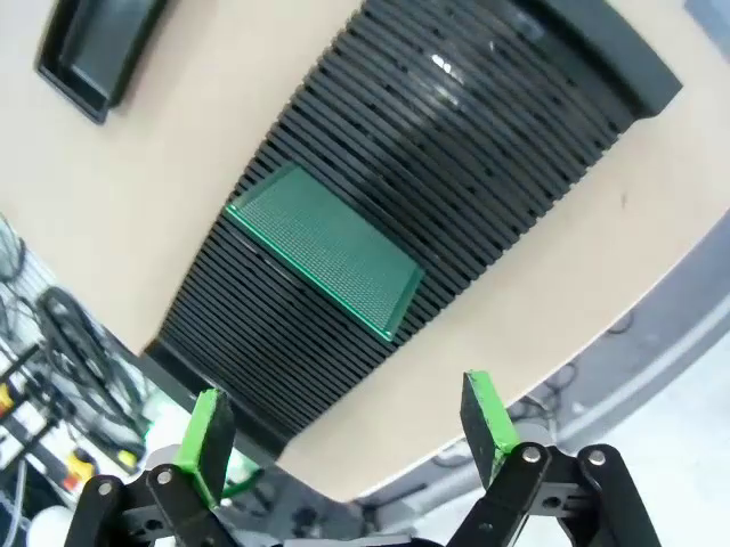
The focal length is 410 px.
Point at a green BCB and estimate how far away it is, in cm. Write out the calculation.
Position in the image: (326, 251)
Endpoints: (255, 184), (406, 308)
Size in pixels = √((406 − 255)² + (308 − 184)²) = 195 px
True size ≈ 12.2 cm
Depth = focal length × true size / size in pixels = 410 × 12.2 / 195 = 25.7 cm
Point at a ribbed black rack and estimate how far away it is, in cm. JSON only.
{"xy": [478, 171], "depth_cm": 25.1}
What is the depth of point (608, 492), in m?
0.076
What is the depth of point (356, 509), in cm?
200.5
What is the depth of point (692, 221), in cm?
24.5
